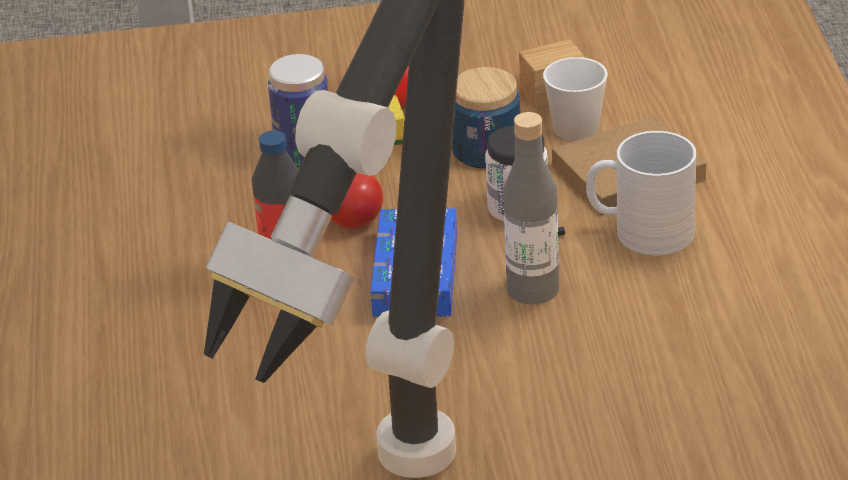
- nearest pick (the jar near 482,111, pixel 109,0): The jar near 482,111.
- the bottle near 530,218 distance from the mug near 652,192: 0.5 ft.
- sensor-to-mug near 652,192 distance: 9.0 ft.
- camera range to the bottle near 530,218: 8.8 ft.
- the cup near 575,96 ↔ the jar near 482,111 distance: 0.4 ft.
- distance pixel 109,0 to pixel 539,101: 7.3 ft.
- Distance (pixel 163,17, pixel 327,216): 6.8 ft.
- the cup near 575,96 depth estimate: 9.7 ft.
